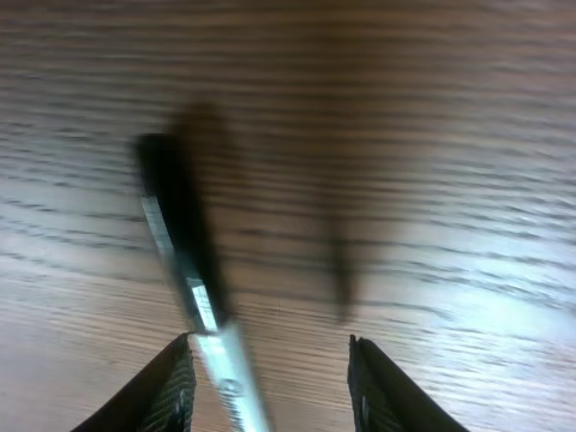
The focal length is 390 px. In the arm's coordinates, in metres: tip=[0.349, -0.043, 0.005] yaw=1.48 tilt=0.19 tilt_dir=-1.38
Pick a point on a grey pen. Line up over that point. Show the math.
Grey pen: at (172, 203)
Where the gripper would land: (284, 311)
Gap right in the image ≈ -0.027 m
Gap up in the image ≈ 0.034 m
Image right, in the arm's axes = (cos(yaw), sin(yaw)) = (cos(1.48), sin(1.48)) = (0.091, 0.996)
Image up, in the arm's axes = (-sin(yaw), cos(yaw)) = (-0.996, 0.091)
Move = gap right · image right + gap up · image up = -0.027 · (0.091, 0.996) + 0.034 · (-0.996, 0.091) = (-0.036, -0.024) m
Target = tip + move = (0.349, -0.043) + (-0.036, -0.024) = (0.313, -0.067) m
Length of the move = √((-0.036)² + (-0.024)²) = 0.043 m
Lined up before the move (within 0.02 m)? 0.043 ≥ 0.02, so no
